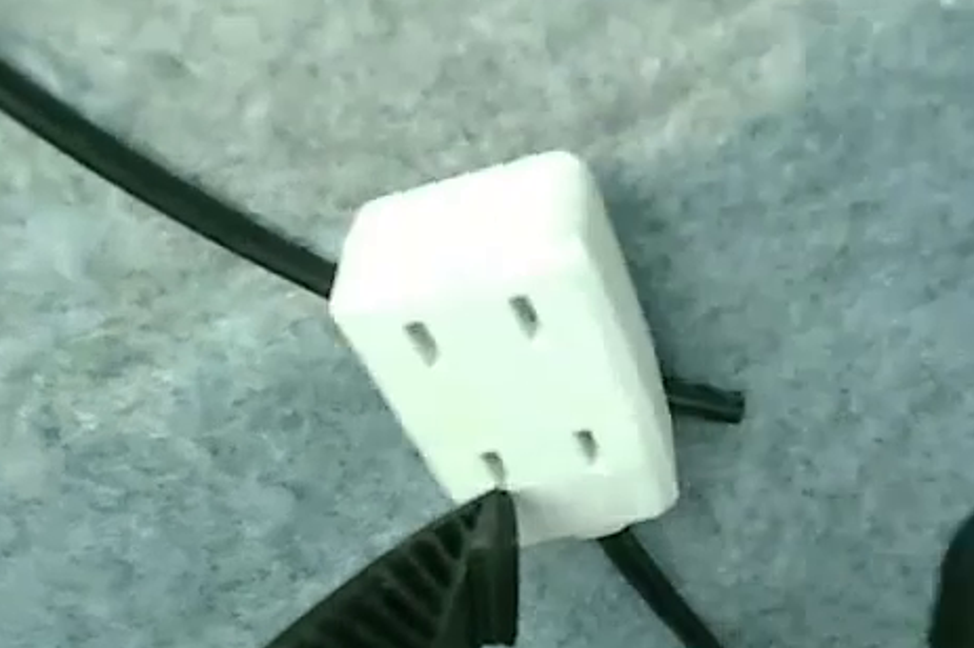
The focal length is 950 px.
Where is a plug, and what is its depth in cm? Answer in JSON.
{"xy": [482, 293], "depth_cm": 10.8}
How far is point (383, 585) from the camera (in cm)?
10.5
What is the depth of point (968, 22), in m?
0.12
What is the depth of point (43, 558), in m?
0.14
